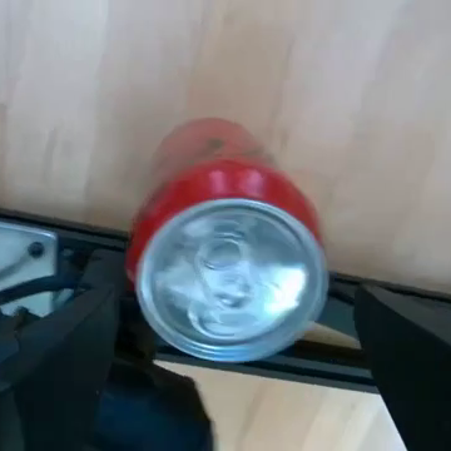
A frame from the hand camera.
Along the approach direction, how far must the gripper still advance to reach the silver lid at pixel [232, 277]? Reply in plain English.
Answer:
Ignoring sideways offset, the silver lid at pixel [232, 277] is ahead of the fingertips along the gripper's axis by 1.4 cm.
